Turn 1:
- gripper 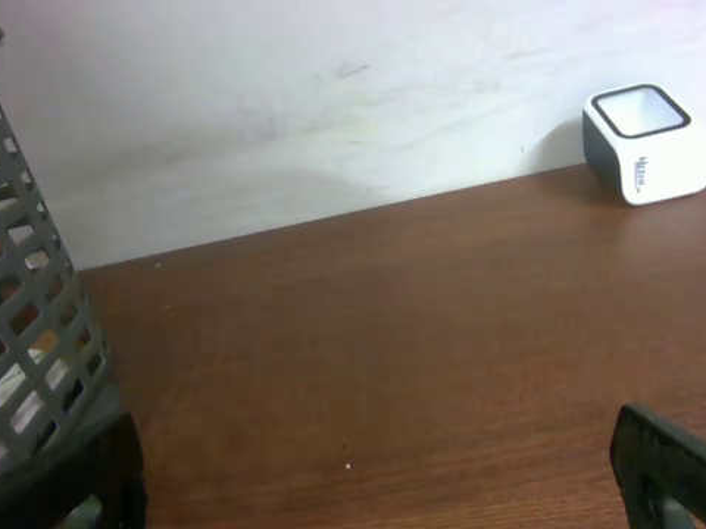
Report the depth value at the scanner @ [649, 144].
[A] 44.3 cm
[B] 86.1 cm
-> A
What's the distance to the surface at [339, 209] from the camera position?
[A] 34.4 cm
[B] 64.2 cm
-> B
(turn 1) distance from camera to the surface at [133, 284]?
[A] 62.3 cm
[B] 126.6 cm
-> A
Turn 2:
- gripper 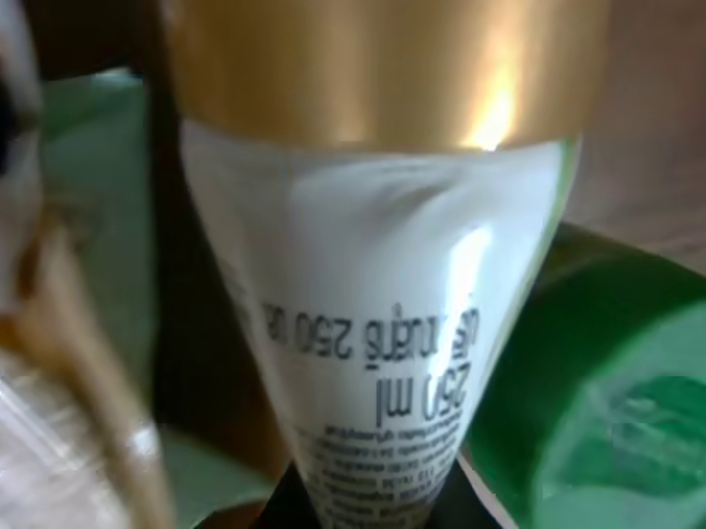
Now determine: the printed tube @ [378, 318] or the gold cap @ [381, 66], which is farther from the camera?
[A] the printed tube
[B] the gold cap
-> B
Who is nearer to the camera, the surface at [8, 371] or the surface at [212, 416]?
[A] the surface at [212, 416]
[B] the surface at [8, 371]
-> B
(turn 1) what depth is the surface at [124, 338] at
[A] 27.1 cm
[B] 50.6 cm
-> B
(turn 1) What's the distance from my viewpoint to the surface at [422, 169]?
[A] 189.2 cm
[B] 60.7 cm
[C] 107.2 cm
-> B
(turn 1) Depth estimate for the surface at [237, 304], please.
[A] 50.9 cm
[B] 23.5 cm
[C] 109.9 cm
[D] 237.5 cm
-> A
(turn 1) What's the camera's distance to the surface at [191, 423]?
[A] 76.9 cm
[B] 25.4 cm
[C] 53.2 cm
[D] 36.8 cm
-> D
